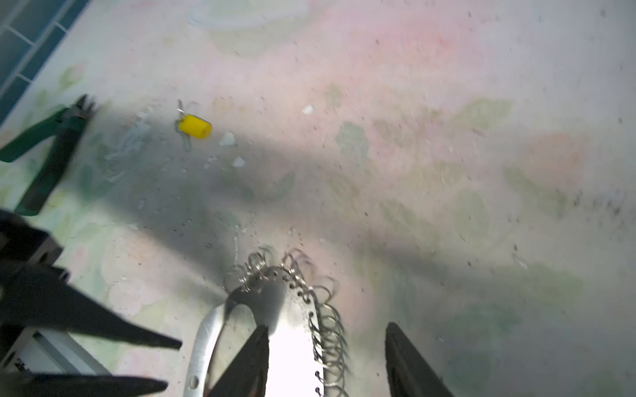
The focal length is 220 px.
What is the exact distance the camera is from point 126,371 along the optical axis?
0.694 feet

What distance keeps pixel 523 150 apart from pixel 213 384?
0.32 meters

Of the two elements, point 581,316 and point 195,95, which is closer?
point 581,316

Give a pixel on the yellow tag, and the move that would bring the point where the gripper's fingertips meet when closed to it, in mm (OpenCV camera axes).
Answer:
(194,126), offset (-155, -143, 177)

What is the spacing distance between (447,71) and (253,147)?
0.21 m

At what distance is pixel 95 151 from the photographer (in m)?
0.31

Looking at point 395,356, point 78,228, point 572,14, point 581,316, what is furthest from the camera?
point 78,228

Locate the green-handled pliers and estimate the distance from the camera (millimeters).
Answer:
(61, 151), 314 millimeters

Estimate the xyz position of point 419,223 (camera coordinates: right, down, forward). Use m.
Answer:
(0.080, 0.012, 0.187)

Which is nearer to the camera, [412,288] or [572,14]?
[412,288]

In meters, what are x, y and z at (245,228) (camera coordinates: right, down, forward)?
(-0.077, 0.020, 0.223)

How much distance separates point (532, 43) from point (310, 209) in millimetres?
252

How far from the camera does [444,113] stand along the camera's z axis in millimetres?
209

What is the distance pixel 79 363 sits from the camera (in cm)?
22.6

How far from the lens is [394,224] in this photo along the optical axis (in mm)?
192

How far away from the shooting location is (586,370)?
0.460 feet

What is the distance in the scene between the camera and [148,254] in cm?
24.2

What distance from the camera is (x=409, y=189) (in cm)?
19.7

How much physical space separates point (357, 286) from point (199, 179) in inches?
8.06
